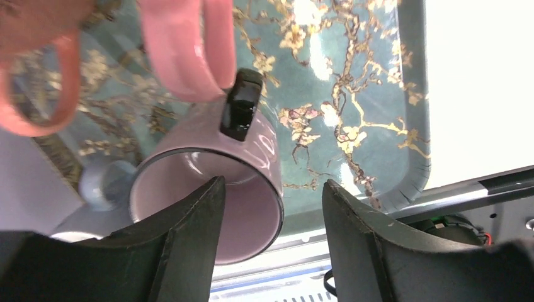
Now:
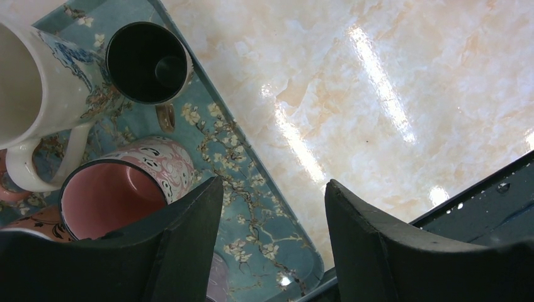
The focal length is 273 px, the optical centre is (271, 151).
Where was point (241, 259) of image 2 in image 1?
[301, 140]
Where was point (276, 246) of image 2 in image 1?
[363, 135]
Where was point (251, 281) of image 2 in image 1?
[303, 178]
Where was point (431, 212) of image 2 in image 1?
out of view
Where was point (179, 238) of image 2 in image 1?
on the gripper
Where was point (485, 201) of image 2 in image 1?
out of view
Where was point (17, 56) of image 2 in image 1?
out of view
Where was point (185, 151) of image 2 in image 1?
out of view
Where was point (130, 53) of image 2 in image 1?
out of view
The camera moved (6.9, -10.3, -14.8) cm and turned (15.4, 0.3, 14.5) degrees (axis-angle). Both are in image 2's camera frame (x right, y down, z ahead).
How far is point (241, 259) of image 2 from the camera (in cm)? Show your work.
Match in image 1: (301, 140)
Lens distortion: small
With the camera's turn undone = (301, 140) rotated by (-15.4, -0.3, -14.5) degrees = (306, 206)
Disparity in x = 306 - 241 = 65 px
Pixels from centre = 306 - 271 = 35 px
Depth = (focal length * move right - pixels from centre * move ahead) / disparity = (273 * 6.9 - 35 * (-14.8)) / 65 = (1883.7 - (-518)) / 65 = 2401.7 / 65 = 36.9 cm
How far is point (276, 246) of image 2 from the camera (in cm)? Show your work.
Match in image 1: (363, 135)
Lens distortion: small
With the camera's turn undone = (363, 135) rotated by (-15.4, -0.3, -14.5) degrees = (365, 186)
Disparity in x = 365 - 276 = 89 px
Pixels from centre = 365 - 271 = 94 px
Depth = (focal length * move right - pixels from centre * move ahead) / disparity = (273 * 6.9 - 94 * (-14.8)) / 89 = (1883.7 - (-1391.2)) / 89 = 3274.9 / 89 = 36.8 cm
